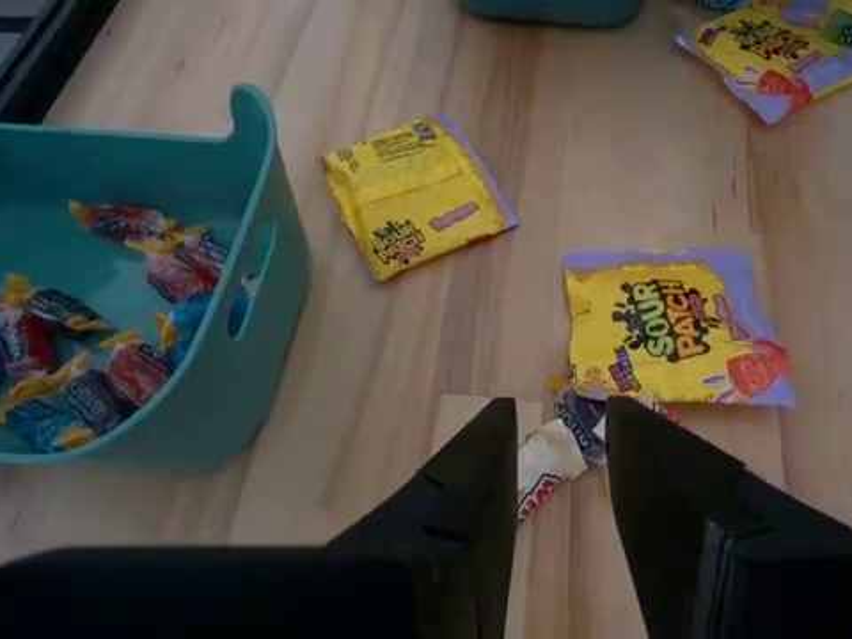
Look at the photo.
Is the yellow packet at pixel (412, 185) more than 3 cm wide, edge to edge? Yes
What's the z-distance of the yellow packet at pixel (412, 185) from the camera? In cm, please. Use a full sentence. In camera coordinates, the yellow packet at pixel (412, 185) has a depth of 27.2 cm.
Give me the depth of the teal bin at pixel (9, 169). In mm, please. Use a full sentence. Along the camera's viewing axis, the teal bin at pixel (9, 169) is 263 mm out.
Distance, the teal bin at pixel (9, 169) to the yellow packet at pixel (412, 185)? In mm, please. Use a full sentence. The distance from the teal bin at pixel (9, 169) to the yellow packet at pixel (412, 185) is 186 mm.
